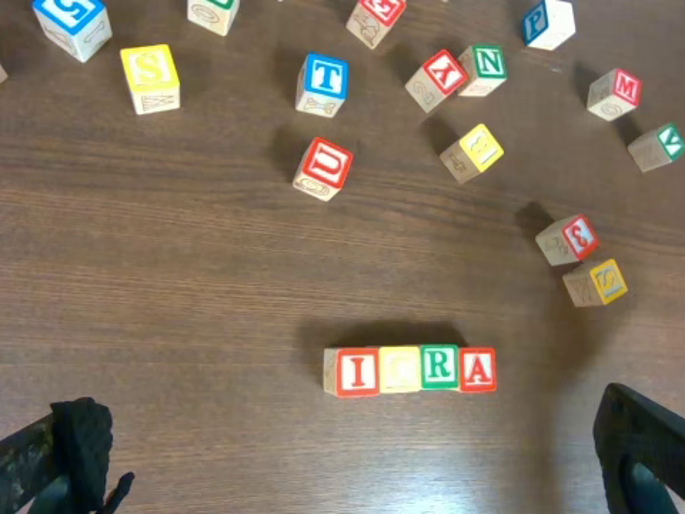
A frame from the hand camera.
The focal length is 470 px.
Operator: From the camera, how far is point 505,357 in centimeters? Tell me briefly.
Robot: 37.5 centimeters, roughly.
Operator: From the camera, how far is point 661,39 in centimeters? Tell me briefly.
Robot: Somewhere near 50.7 centimeters.
Operator: which of point 174,267 and point 628,59 does the camera see from farther away
Answer in a sentence.
Robot: Point 628,59 is further away.
Operator: Point 544,457: more than 70 centimeters from the lens or not? Answer yes or no.
Robot: no
Operator: How much distance separates the camera from point 564,301 in centimeters? Tell me briefly.
Robot: Estimated at 40.3 centimeters.
Operator: Judging from the image, how far is point 174,267 from point 628,59 in centimeters? Tell me briefly.
Robot: approx 49.6 centimeters
Operator: What depth does the camera see point 94,387 at in centimeters? Tell me briefly.
Robot: Around 28.1 centimeters.
